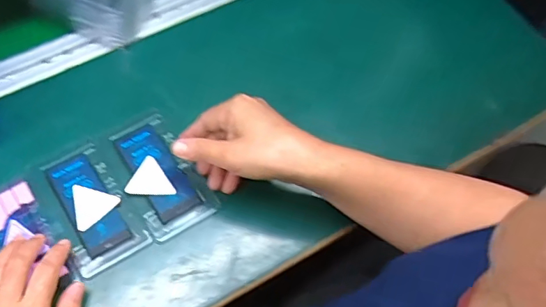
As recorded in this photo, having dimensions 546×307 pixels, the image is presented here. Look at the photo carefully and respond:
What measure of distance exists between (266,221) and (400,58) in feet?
0.991

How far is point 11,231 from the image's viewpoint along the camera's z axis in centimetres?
39.6

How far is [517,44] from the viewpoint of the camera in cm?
65.5

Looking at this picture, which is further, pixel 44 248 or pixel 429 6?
pixel 429 6

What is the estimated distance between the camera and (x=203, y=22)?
0.566 meters

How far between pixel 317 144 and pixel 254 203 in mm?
96

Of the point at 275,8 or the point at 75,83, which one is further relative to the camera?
the point at 275,8

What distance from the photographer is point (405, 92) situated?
660 millimetres

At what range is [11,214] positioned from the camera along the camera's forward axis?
40.3cm

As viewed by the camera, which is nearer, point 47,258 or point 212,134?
point 47,258

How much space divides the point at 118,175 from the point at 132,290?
0.114 m

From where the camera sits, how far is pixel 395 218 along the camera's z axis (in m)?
0.432

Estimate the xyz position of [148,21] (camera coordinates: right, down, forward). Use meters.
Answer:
(-0.147, -0.155, 0.543)

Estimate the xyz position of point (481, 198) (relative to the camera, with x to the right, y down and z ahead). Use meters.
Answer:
(0.167, 0.039, 0.447)

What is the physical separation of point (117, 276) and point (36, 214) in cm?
9.7

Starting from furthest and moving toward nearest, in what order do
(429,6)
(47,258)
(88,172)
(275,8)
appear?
(429,6) → (275,8) → (88,172) → (47,258)

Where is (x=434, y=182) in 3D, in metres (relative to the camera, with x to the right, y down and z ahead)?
(0.132, 0.026, 0.448)

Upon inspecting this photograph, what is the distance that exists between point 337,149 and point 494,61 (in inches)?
12.82

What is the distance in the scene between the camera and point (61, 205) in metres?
0.419

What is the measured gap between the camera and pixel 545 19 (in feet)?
2.148

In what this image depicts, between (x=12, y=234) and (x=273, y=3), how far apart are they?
0.407 metres

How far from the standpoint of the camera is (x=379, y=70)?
2.127 ft

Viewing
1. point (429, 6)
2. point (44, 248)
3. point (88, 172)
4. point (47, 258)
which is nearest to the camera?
point (47, 258)
